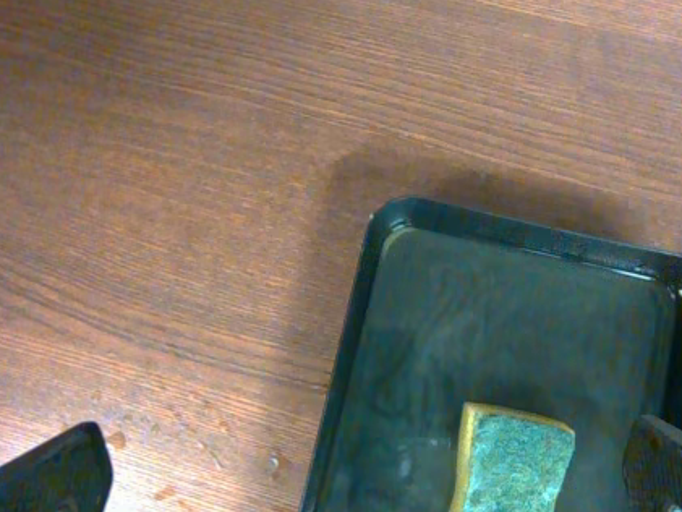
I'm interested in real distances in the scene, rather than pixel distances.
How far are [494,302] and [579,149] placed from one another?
0.362 feet

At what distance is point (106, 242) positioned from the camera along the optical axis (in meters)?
0.334

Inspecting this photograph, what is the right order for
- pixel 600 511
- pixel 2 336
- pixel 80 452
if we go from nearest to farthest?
pixel 80 452
pixel 600 511
pixel 2 336

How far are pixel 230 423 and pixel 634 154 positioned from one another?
0.292 m

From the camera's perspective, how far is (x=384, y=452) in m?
0.294

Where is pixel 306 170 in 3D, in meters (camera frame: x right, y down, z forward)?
(-0.021, -0.053, 0.330)

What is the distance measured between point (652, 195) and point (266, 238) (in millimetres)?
236

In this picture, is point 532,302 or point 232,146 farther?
point 232,146

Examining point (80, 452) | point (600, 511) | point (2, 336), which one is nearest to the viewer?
point (80, 452)

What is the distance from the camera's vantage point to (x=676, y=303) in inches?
11.35

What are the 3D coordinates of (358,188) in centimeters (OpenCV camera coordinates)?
(1.1, -4.1, 32.5)

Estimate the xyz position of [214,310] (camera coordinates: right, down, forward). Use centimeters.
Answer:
(-7.5, 3.3, 32.0)

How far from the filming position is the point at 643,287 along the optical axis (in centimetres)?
29.5

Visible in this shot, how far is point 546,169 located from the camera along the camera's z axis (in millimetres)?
317

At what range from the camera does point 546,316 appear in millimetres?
298

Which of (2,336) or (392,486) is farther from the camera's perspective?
(2,336)

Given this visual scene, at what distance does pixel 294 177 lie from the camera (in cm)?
33.0

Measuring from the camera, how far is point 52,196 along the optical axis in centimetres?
34.2

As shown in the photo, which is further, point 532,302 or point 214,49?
point 214,49

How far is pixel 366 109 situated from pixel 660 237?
0.195 meters

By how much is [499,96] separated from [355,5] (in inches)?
4.46

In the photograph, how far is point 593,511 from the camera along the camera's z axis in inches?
10.93

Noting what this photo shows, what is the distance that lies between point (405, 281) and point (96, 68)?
0.812 ft
